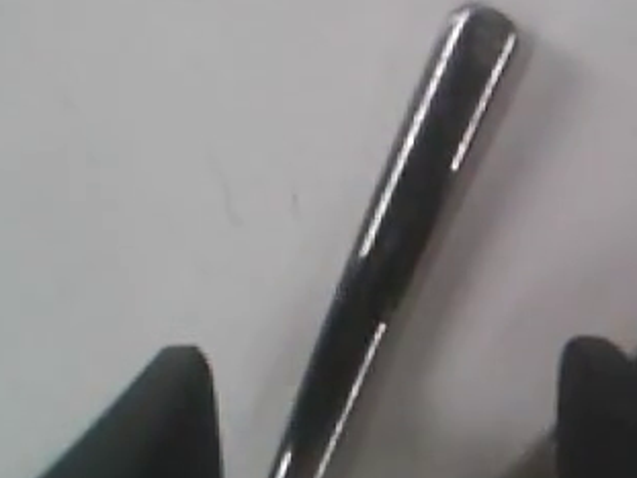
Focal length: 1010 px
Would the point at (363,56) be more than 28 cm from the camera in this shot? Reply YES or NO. NO.
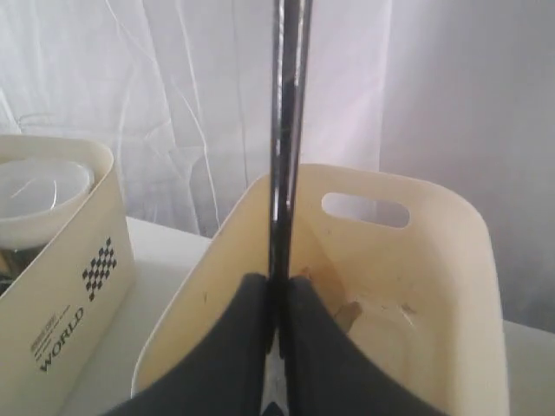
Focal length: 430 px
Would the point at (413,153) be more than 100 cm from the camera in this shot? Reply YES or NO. NO.
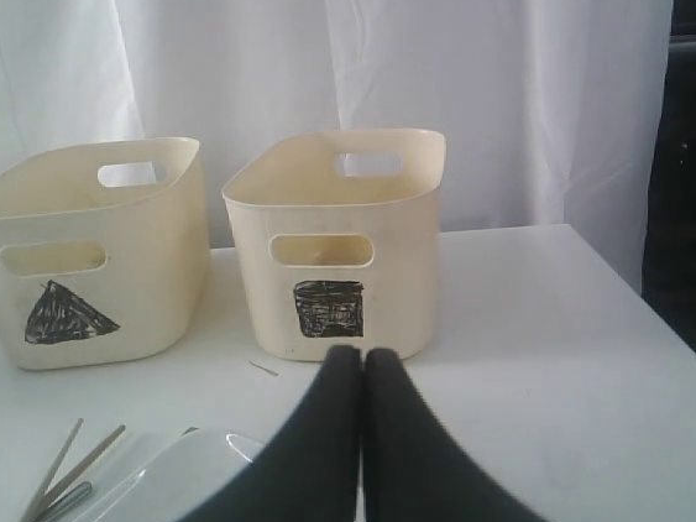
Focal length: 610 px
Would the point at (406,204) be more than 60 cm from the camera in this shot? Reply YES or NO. NO.
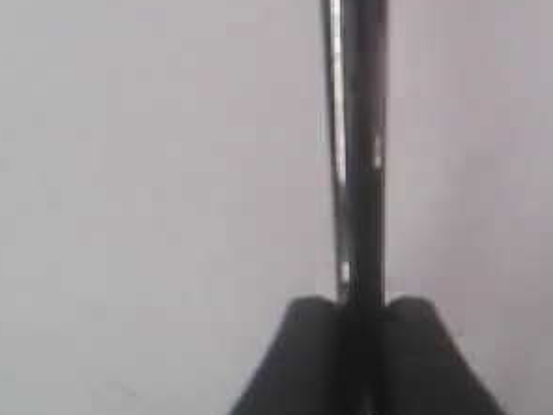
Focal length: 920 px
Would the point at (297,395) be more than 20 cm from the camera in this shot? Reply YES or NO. NO.
